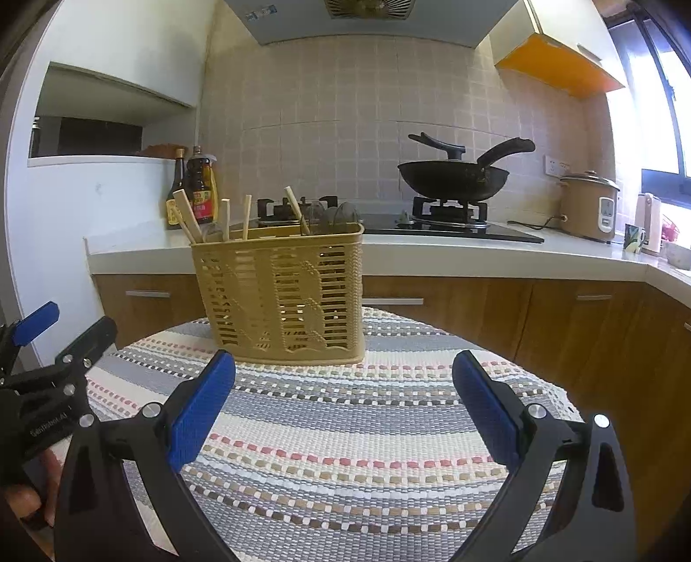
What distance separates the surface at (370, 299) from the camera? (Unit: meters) 0.423
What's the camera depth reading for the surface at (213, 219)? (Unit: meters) 0.878
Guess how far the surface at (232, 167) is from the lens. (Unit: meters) 0.908
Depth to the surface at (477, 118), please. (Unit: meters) 0.795
